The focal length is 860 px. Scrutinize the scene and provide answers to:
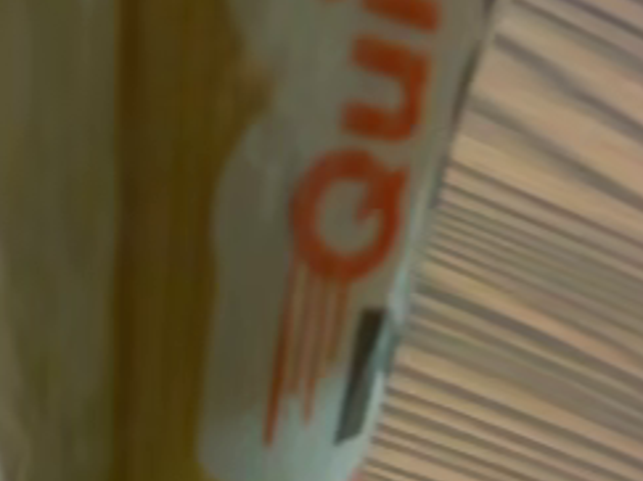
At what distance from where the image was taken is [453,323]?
6.33 inches

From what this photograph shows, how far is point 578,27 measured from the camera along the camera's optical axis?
0.454ft

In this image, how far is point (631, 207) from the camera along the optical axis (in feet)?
0.512

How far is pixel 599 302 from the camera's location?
6.48 inches

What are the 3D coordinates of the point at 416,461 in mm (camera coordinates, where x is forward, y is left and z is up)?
(175, -18, -44)

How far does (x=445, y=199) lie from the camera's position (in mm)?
148

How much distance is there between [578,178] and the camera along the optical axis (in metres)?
0.151

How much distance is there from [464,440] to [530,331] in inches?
1.03

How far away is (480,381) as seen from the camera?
0.552ft

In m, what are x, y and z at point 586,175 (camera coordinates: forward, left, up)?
(0.151, -0.042, 0.010)

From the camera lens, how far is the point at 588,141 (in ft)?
0.486

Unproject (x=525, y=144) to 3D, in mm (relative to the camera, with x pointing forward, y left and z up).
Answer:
(146, -31, 15)

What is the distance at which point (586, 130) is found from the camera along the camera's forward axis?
0.147m
